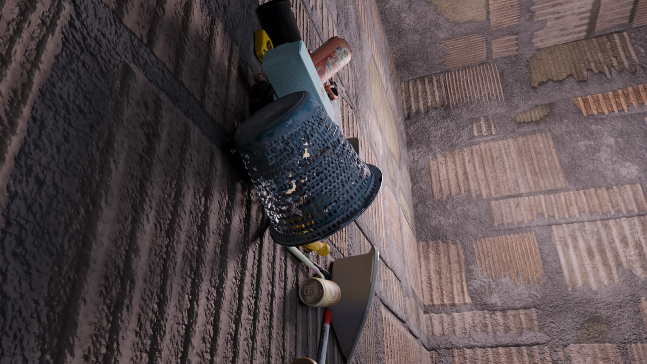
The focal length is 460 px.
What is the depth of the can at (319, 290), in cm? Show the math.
Edges: (298, 292), (340, 292)
Physical size ≈ 9.0 cm
Size in the image = 340 − 298 = 42 px
Distance = focal length × physical size ÷ size in the image = 460 × 9.0 ÷ 42 = 98.6 cm
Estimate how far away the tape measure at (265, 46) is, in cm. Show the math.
Edges: (262, 29), (261, 62)
Physical size ≈ 6.8 cm
Size in the image = √((262 − 261)² + (62 − 29)²) = 33 px
Distance = focal length × physical size ÷ size in the image = 460 × 6.8 ÷ 33 = 94.8 cm
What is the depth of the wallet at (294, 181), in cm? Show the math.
Edges: (304, 148), (291, 193)
Physical size ≈ 9.7 cm
Size in the image = √((304 − 291)² + (193 − 148)²) = 47 px
Distance = focal length × physical size ÷ size in the image = 460 × 9.7 ÷ 47 = 94.9 cm
